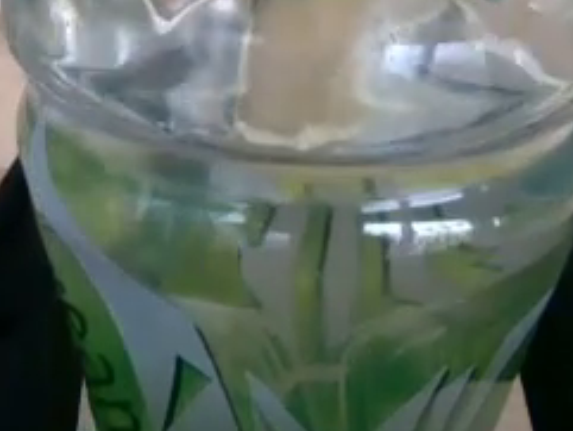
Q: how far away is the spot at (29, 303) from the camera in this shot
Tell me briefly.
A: Somewhere near 82 mm.
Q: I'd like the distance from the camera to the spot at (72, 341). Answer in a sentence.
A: I'd estimate 89 mm.
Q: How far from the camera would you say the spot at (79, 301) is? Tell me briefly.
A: 82 mm from the camera.
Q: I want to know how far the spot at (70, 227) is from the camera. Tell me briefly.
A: Close to 80 mm.
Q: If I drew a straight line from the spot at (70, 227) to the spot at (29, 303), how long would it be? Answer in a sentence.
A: My estimate is 10 mm.
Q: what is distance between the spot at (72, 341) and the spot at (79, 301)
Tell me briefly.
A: Around 8 mm.
